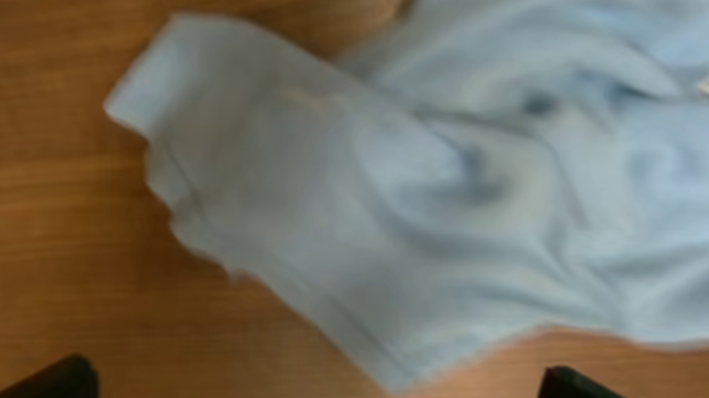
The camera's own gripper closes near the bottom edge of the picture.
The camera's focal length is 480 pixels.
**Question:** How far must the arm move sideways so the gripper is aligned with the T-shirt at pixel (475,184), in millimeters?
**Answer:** 61 millimetres right

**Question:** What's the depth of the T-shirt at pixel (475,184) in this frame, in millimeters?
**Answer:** 189 millimetres

